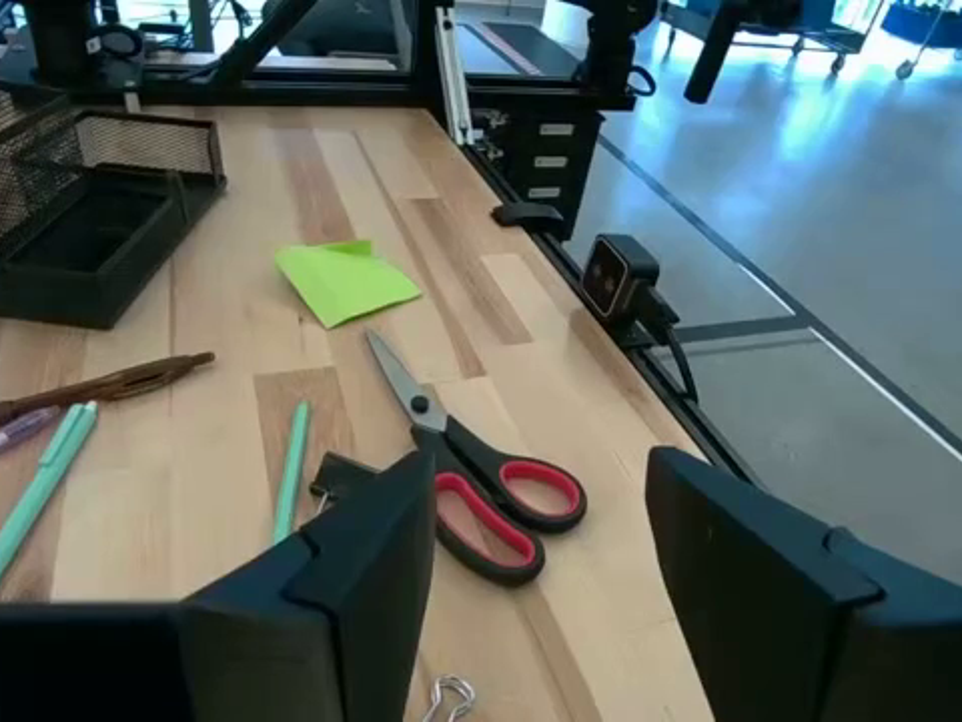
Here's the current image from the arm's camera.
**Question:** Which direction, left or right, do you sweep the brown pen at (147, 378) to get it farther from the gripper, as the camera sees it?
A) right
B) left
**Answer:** B

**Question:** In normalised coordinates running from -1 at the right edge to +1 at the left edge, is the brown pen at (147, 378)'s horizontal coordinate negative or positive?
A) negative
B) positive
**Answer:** B

